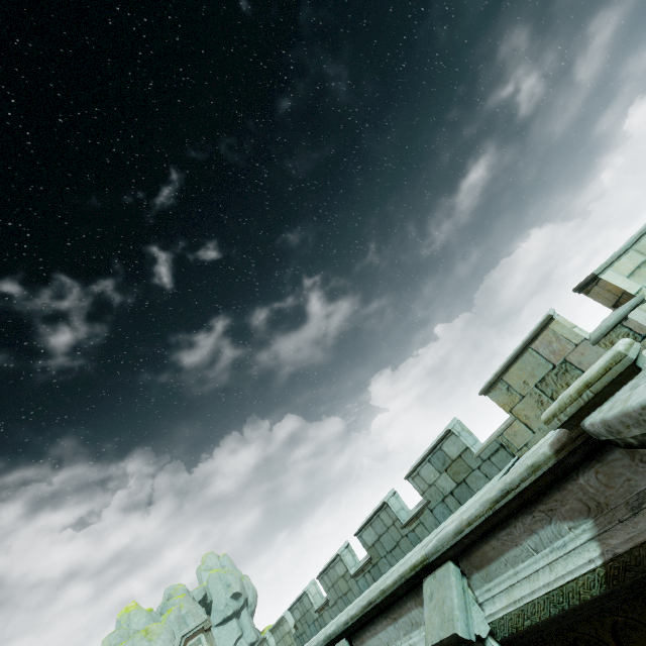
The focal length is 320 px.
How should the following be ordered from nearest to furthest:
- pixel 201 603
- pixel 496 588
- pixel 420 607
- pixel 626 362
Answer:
pixel 626 362 → pixel 496 588 → pixel 420 607 → pixel 201 603

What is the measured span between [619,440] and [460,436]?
19.2ft

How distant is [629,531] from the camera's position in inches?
118

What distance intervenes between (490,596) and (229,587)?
4919cm

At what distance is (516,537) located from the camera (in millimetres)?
3838

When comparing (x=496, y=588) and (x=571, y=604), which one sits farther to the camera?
(x=496, y=588)

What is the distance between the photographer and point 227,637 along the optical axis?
37.7 m

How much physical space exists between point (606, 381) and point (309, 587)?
15.8m

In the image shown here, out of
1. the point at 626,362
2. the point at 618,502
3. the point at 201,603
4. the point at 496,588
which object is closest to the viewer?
the point at 626,362

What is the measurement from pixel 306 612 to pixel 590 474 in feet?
51.1

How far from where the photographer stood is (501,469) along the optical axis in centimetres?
738

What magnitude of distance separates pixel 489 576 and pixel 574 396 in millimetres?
2763

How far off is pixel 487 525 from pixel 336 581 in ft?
36.1

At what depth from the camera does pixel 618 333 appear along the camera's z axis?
18.8ft

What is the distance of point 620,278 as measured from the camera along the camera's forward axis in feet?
20.2

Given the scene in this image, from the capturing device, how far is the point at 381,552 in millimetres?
10336

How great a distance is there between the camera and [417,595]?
4973 mm

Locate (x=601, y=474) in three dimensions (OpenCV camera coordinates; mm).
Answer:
(2751, 1503, 3195)

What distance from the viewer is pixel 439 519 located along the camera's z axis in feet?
28.5

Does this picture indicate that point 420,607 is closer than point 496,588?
No

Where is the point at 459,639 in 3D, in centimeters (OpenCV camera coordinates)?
(158, 365, 373)

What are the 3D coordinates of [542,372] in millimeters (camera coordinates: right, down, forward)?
(4503, 1025, 6625)

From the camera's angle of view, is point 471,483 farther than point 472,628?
Yes
